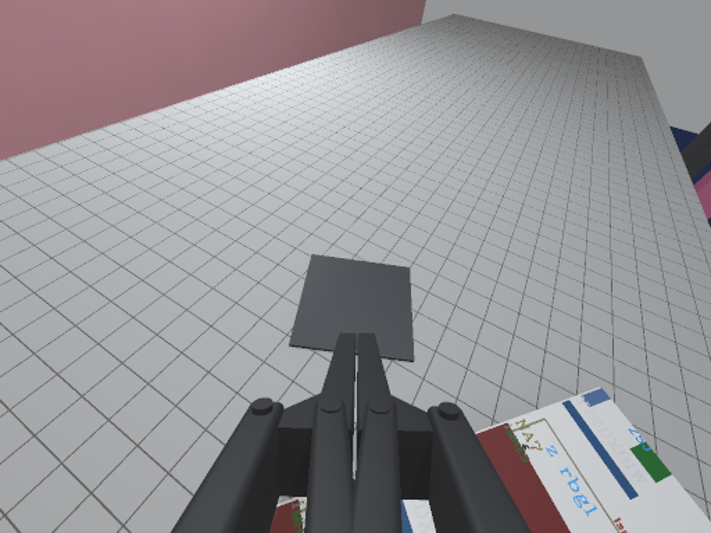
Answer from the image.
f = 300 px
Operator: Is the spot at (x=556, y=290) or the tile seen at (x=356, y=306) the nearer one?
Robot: The nearer one is the tile seen at (x=356, y=306).
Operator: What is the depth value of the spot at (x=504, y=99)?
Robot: Somewhere near 23.1 inches.
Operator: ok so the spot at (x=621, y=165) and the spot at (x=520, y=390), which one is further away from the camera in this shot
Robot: The spot at (x=621, y=165) is the farther one.
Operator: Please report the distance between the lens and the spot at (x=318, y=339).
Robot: 8.2 inches from the camera.
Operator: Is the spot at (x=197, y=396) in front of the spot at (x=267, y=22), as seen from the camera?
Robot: yes
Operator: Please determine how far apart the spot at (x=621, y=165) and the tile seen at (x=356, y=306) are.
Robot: About 18.9 inches, straight-line.
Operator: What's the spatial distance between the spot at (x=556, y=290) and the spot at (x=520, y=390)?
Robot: Estimated: 4.3 inches.
